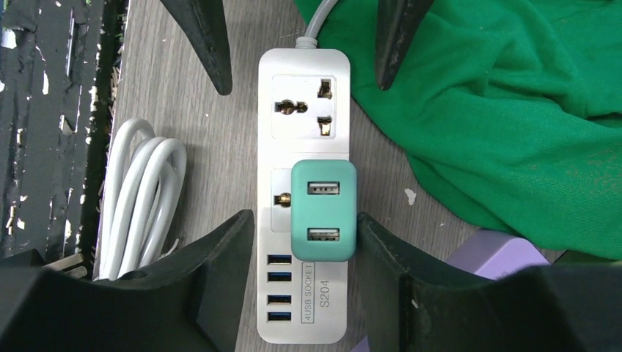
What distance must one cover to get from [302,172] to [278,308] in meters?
0.086

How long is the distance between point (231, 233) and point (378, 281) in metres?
0.052

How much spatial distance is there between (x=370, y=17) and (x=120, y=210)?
0.163 meters

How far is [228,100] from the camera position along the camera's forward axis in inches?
7.71

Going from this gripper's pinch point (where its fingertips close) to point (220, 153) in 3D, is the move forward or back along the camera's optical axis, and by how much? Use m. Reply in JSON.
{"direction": "forward", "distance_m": 0.047}

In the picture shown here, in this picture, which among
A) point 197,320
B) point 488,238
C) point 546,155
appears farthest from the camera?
point 488,238

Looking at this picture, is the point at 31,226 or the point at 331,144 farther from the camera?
the point at 31,226

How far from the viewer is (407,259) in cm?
8.7

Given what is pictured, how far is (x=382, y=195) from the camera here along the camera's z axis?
19.9 cm

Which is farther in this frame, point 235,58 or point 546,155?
point 235,58

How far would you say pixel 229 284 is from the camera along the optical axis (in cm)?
10.3

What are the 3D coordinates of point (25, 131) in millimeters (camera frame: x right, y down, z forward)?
(-175, -30, 195)

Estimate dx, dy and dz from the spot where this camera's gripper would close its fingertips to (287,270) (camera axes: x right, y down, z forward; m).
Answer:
(-0.008, 0.030, 0.018)

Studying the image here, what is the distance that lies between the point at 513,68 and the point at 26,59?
284 mm

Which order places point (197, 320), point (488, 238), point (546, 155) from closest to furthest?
point (197, 320)
point (546, 155)
point (488, 238)

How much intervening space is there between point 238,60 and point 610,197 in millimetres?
217

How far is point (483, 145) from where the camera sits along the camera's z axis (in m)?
0.161

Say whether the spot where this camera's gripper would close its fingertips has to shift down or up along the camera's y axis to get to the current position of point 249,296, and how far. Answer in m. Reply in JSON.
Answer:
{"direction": "down", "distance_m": 0.056}

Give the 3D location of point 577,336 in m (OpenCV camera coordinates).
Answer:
(0.025, 0.015, 0.029)

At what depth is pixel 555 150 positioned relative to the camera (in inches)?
6.16

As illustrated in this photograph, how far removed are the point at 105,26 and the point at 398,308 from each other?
0.227 meters

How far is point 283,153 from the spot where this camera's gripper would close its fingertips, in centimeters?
3.7

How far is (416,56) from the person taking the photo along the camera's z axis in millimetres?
167

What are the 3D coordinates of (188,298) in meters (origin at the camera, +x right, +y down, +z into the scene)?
(-0.026, 0.026, 0.070)

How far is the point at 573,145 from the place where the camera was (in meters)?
0.156

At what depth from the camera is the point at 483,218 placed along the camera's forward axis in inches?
7.30

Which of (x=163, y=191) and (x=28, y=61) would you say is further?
(x=28, y=61)
